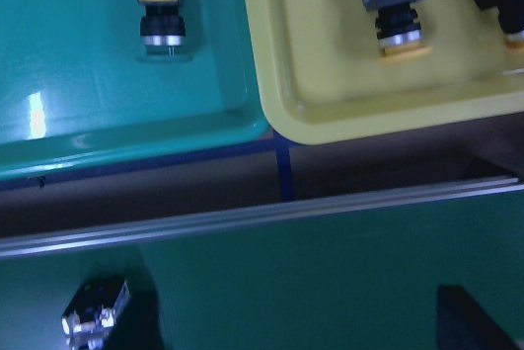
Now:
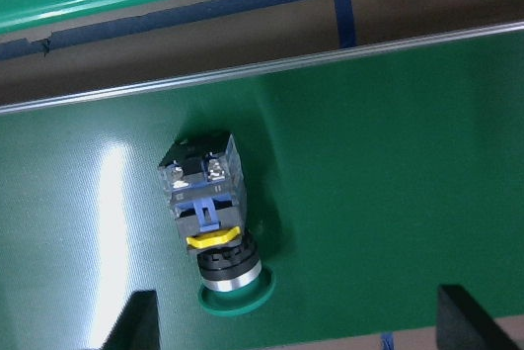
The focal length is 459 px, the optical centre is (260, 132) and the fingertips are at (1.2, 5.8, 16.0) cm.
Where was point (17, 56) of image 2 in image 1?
[16, 188]
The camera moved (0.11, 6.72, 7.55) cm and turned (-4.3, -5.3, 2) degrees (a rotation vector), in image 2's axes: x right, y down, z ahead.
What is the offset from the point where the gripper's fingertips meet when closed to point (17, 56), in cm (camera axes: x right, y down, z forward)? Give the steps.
Match in image 1: (16, 188)
Lens distortion: small
With the camera's turn undone = (16, 188) rotated by (4.3, 5.3, -2) degrees = (71, 159)
Shift in y = 159 - 56 = 103 px
Pixels from centre = 159 - 132 = 27 px
Depth = (focal length * move down - pixels from centre * move ahead) / shift = (459 * 6.72 - 27 * 7.55) / 103 = (3084.48 - 203.85) / 103 = 2880.63 / 103 = 28.0 cm
Right of the camera = (x - centre x) * depth / focal length = (17 - 260) * 28.0 / 459 = -14.8 cm
Down from the camera = (y - centre y) * depth / focal length = (56 - 132) * 28.0 / 459 = -4.6 cm
Offset = (right, down, depth) - fingertips = (-14.8, -4.6, 28.0) - (1.2, 5.8, 16.0) = (-16.0, -10.4, 12.0) cm
If I closed now, would that point be between the fingertips? no
